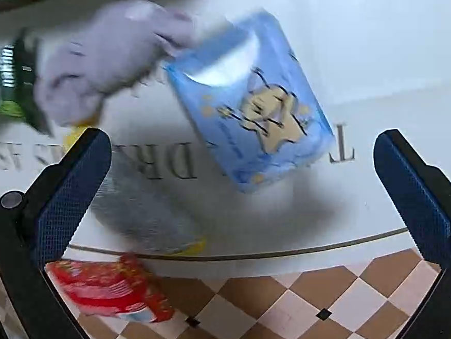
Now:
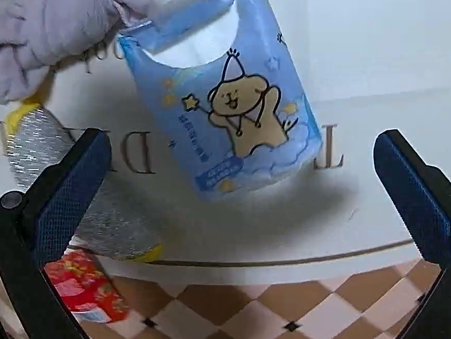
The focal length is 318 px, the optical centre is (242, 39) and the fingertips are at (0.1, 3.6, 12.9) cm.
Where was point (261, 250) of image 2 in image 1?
[291, 240]
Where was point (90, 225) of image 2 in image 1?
[142, 226]
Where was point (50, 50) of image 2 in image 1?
[104, 79]
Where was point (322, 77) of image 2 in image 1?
[329, 84]
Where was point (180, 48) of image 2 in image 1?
[214, 69]
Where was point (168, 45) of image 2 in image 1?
[205, 68]
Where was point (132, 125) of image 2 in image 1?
[175, 137]
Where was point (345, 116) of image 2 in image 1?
[353, 115]
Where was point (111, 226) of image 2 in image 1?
[160, 226]
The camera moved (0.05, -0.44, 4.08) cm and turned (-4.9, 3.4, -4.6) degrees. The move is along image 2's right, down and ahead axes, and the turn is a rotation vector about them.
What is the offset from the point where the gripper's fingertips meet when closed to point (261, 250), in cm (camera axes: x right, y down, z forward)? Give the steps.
Match in image 1: (291, 240)
Lens distortion: large, but it has little effect on this depth
Without the rotation = (291, 240) rotated by (4.9, -3.4, 4.6) degrees = (256, 205)
Shift in y = 205 - 250 = -45 px
Pixels from centre = 205 - 39 = 166 px
Depth = (focal length * move down - pixels from centre * move ahead) / shift = (318 * (-0.44) - 166 * 4.08) / (-45) = (-139.92 - 677.28) / (-45) = -817.2 / (-45) = 18.2 cm
Right of the camera ~ 1.3 cm
Down from the camera ~ 14.4 cm
From the fingertips = (right, down, depth) - fingertips = (1.3, 14.4, 18.2) - (0.1, 3.6, 12.9) = (1.2, 10.8, 5.3) cm
If I closed now, would that point be between the fingertips? no
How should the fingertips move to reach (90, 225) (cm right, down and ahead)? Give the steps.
Match in image 1: (142, 226)
Lens distortion: too large to triangulate
Depth by eye ~ 15.1 cm
Right of the camera ~ -9.1 cm
Down from the camera ~ 11.2 cm
From the fingertips = (right, down, depth) - fingertips = (-9.1, 11.2, 15.1) - (0.1, 3.6, 12.9) = (-9.2, 7.6, 2.2) cm
If I closed now, would that point be between the fingertips? no
